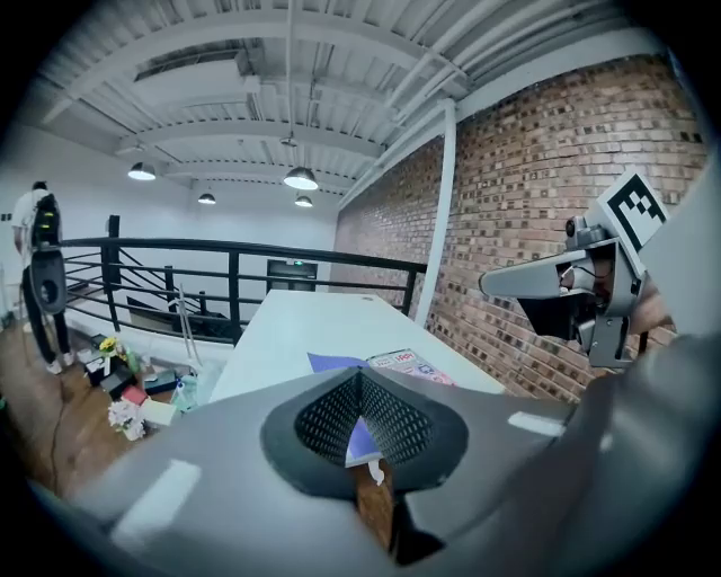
is the spot at 341,183 behind the spot at 493,389 depth-wise -> Yes
is the spot at 500,366 behind the spot at 446,191 depth-wise -> No
The spot at 341,183 from the spot at 468,157, distance? Say it as you would aloud. -> Four hundred twenty-one centimetres
